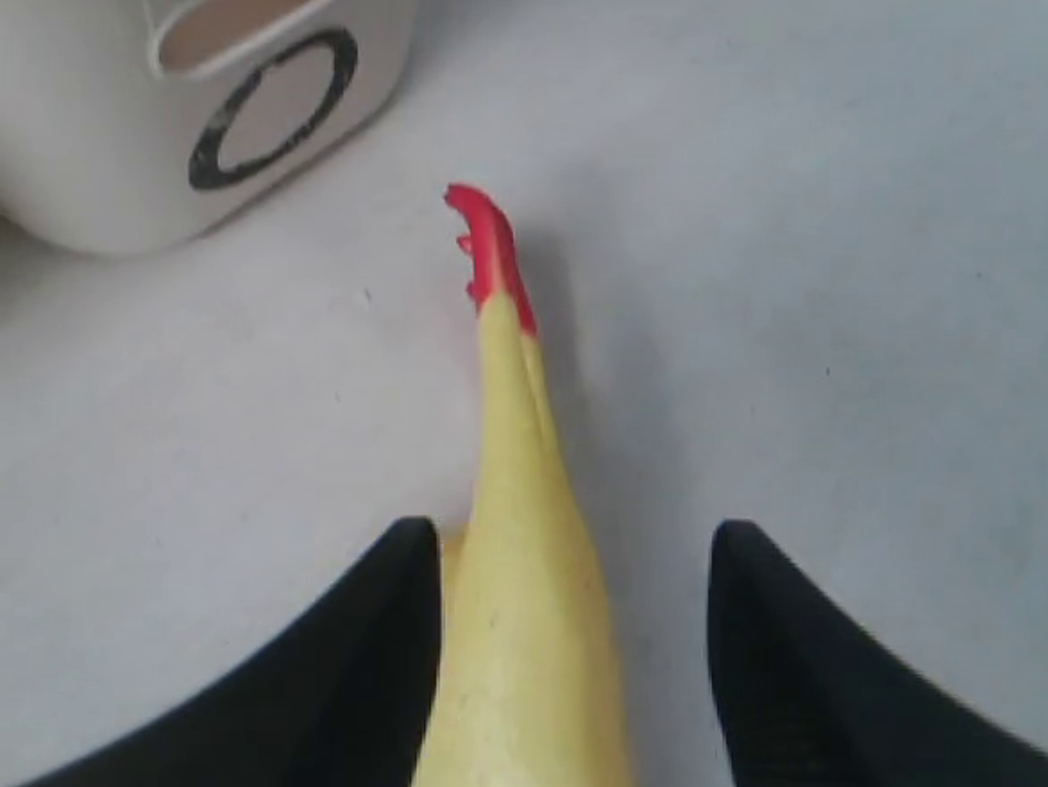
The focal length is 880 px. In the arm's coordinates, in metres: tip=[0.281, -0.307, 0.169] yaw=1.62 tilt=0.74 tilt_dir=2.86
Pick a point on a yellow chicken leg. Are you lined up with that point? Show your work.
Yellow chicken leg: at (530, 583)
Where the gripper would land if lowered straight down: (410, 623)
Offset right in the picture ≈ 0.017 m
Offset up in the picture ≈ 0.007 m
Picture right, in the arm's axes = (cos(yaw), sin(yaw)) = (cos(1.62), sin(1.62)) = (-0.049, 0.999)
Picture up, in the arm's axes = (-sin(yaw), cos(yaw)) = (-0.999, -0.049)
Move = offset right · picture right + offset up · picture up = 0.017 · (-0.049, 0.999) + 0.007 · (-0.999, -0.049) = (-0.008, 0.017) m
Target = tip + move = (0.281, -0.307) + (-0.008, 0.017) = (0.273, -0.290) m
Length of the move = √((-0.008)² + 0.017²) = 0.019 m
Lined up (within 0.02 m)? 0.019 < 0.02, so yes
